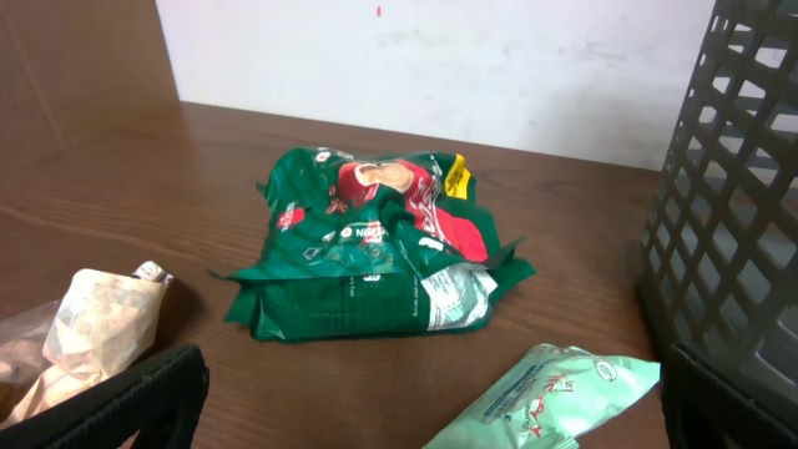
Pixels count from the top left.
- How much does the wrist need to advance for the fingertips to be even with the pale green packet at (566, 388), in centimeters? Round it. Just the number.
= 8
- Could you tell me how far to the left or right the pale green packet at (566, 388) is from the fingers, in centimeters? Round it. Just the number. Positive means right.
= 9
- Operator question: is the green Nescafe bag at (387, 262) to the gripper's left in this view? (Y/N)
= Y.
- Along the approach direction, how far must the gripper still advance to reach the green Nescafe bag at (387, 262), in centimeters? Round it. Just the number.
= 17
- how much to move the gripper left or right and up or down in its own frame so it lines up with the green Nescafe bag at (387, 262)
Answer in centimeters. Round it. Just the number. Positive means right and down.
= [-1, 7]
